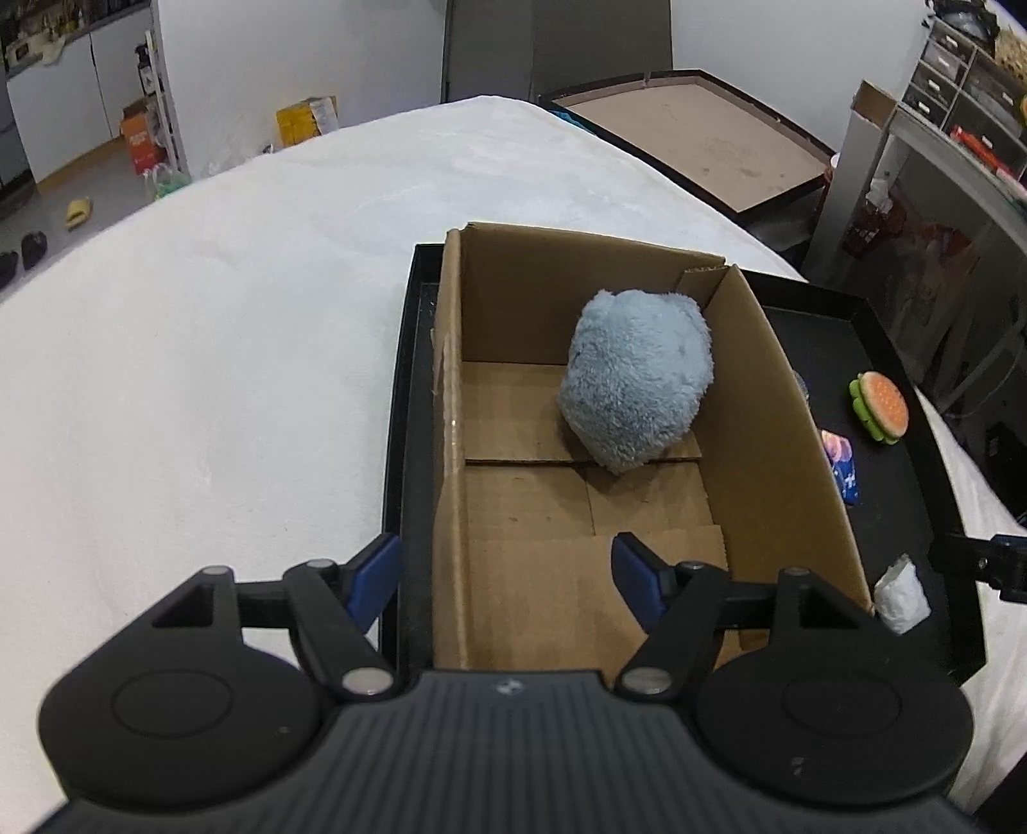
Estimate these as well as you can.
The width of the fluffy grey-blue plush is 6.2 centimeters.
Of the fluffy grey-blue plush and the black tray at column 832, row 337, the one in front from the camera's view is the fluffy grey-blue plush.
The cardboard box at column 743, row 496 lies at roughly 21.7 centimeters from the camera.
